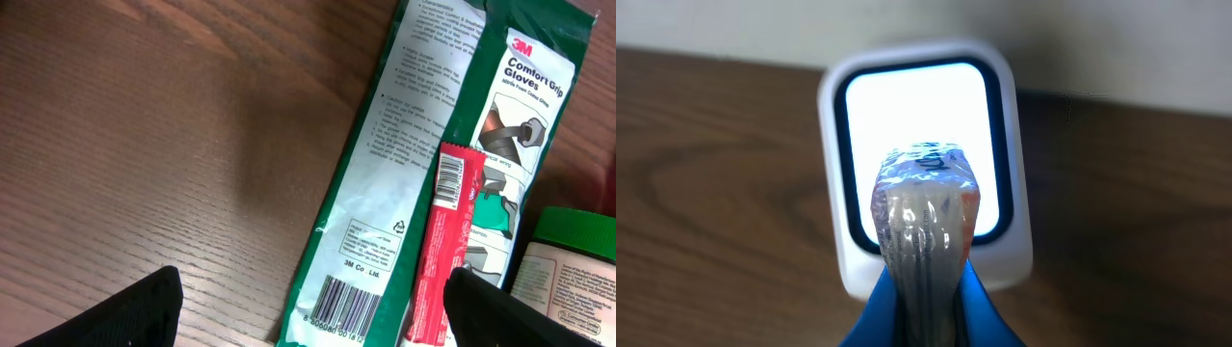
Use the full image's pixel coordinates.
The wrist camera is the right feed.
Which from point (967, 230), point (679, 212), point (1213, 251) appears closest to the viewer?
point (967, 230)

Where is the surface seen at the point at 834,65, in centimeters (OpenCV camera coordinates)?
(-6.7, -8.3, 24.0)

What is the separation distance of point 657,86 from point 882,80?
8.89 inches

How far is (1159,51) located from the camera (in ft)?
0.71

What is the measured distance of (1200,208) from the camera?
20.1cm

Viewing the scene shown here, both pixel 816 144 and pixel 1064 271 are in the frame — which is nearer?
pixel 1064 271

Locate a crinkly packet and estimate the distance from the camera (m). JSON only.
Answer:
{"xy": [924, 212], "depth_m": 0.069}

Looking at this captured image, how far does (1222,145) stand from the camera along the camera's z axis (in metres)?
0.21

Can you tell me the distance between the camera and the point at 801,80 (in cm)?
24.3

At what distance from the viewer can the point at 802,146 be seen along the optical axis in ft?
0.74

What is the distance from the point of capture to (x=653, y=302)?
7.85 inches

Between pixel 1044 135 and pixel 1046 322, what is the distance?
12.1cm

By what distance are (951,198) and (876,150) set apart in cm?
7.4

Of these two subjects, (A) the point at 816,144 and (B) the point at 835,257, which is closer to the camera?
(B) the point at 835,257

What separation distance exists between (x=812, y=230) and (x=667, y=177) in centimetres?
11.8

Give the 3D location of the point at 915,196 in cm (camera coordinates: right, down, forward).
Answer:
(-0.1, 0.5, 6.9)

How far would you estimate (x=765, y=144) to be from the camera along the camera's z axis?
22.9 cm

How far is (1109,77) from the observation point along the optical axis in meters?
0.23
